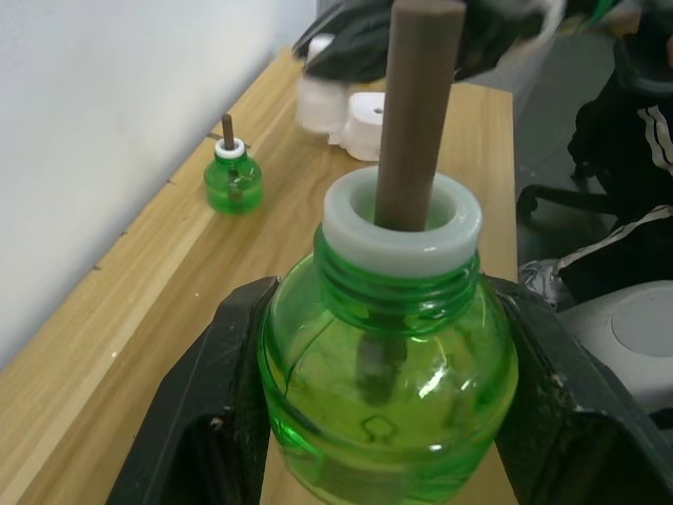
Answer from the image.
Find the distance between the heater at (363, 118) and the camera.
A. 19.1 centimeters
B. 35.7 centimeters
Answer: B. 35.7 centimeters
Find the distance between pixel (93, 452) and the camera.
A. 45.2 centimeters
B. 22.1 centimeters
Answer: B. 22.1 centimeters
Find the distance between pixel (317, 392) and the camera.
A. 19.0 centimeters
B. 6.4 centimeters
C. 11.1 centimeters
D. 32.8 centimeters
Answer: B. 6.4 centimeters
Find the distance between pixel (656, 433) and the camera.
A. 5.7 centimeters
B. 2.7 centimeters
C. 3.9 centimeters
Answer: A. 5.7 centimeters
